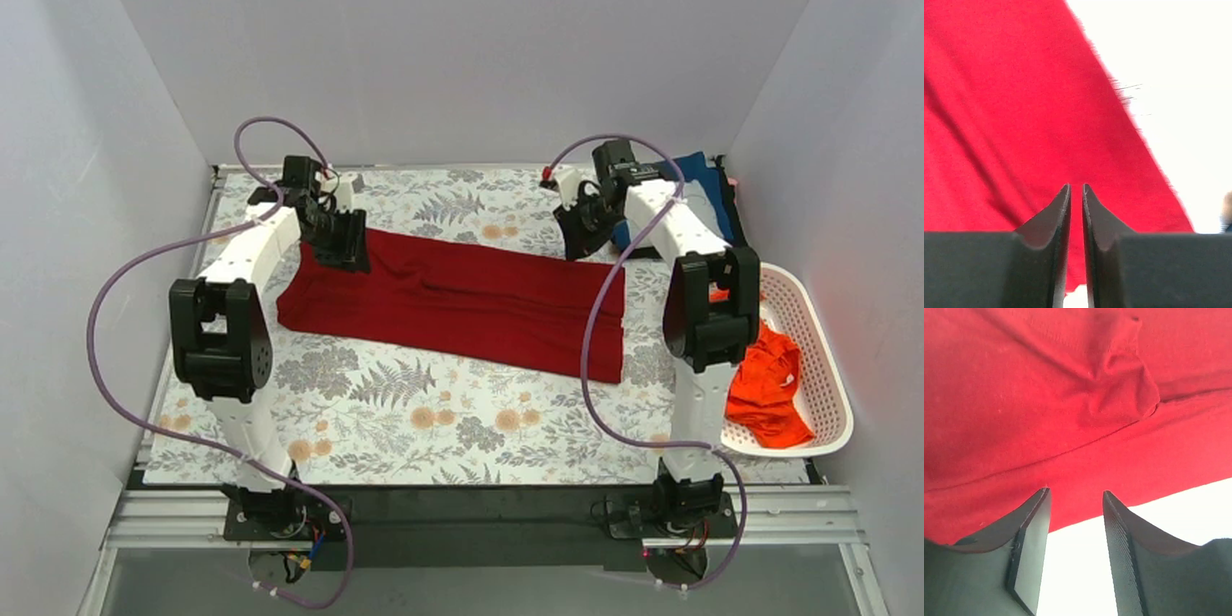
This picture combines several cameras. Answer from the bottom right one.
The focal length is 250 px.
In the gripper's forward direction, the gap from the tips to the red cloth @ (1037, 404) measures 0.088 metres.
Aligning the TCP with the red cloth @ (1037, 404) requires a shift to the left.
